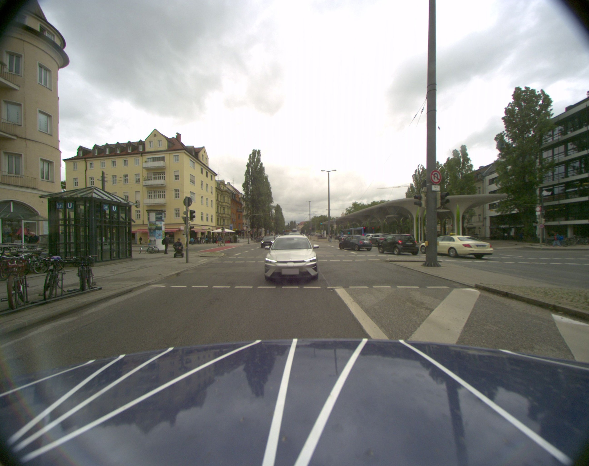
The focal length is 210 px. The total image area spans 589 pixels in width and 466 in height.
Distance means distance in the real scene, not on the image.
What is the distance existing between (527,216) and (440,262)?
144 feet

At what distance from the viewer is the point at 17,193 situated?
48.6ft

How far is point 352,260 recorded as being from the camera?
490 inches

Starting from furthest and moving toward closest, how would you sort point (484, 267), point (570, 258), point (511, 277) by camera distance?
point (570, 258)
point (484, 267)
point (511, 277)

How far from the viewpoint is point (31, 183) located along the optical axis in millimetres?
15752

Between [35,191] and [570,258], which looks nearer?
[570,258]

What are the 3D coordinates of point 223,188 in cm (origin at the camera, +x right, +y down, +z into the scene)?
(-2104, -1354, 6069)

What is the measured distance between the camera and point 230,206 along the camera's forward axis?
62.6m

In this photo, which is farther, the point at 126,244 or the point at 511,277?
the point at 126,244

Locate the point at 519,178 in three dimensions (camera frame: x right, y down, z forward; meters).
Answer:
(40.11, -10.09, 37.06)

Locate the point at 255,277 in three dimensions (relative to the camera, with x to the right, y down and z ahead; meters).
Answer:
(-1.59, 1.68, 8.20)

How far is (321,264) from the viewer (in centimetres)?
1140

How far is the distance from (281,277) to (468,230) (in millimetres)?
75309

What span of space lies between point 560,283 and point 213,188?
56418 mm

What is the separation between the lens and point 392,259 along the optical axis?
12.8 metres

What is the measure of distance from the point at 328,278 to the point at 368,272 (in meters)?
1.92

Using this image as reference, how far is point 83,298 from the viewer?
5495 millimetres

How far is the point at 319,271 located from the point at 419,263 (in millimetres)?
5016

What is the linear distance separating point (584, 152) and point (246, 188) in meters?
69.9

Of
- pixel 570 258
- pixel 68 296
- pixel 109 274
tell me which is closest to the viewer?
pixel 68 296

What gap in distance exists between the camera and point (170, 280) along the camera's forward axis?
8179 millimetres

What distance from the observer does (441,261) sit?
1221 cm

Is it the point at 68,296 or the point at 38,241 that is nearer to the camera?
the point at 68,296
